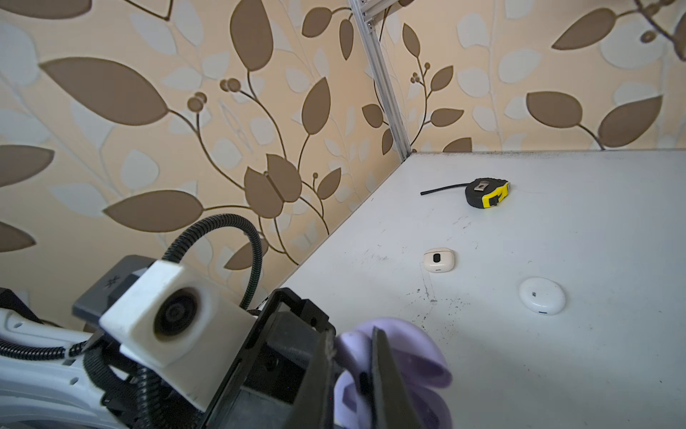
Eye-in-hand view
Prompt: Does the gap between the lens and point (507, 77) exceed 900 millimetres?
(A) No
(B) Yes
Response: A

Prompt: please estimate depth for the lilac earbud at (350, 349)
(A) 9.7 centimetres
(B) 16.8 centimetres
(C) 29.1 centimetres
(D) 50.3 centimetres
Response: A

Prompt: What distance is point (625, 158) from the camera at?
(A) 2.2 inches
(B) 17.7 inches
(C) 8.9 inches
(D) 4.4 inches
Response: B

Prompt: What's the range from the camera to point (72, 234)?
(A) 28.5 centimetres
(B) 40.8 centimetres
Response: B

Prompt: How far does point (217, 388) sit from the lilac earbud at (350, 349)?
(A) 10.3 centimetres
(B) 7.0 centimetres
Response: A

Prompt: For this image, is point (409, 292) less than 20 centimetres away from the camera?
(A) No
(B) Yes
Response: A

